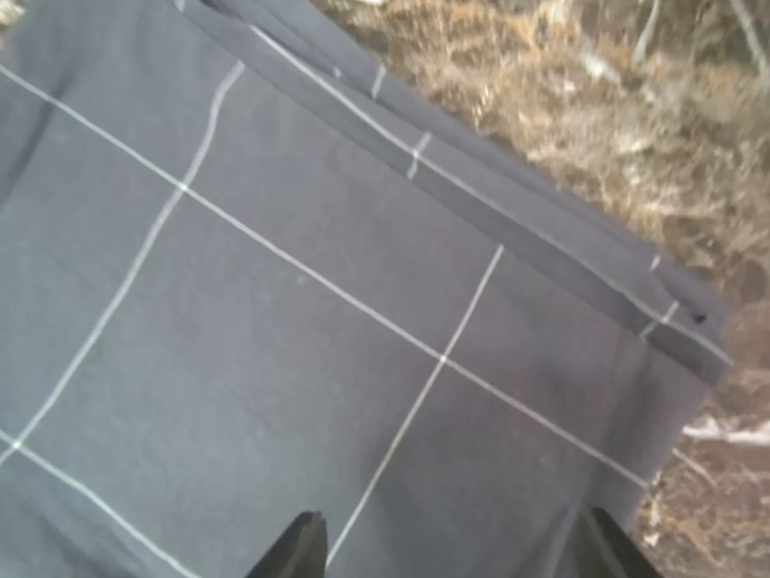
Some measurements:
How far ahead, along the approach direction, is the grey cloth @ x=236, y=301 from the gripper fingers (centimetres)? 5.2 cm
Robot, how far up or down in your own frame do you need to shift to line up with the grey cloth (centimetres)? Up 3.2 cm
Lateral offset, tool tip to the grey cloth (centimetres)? Left 6.7 cm
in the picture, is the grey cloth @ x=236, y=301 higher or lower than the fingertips Higher
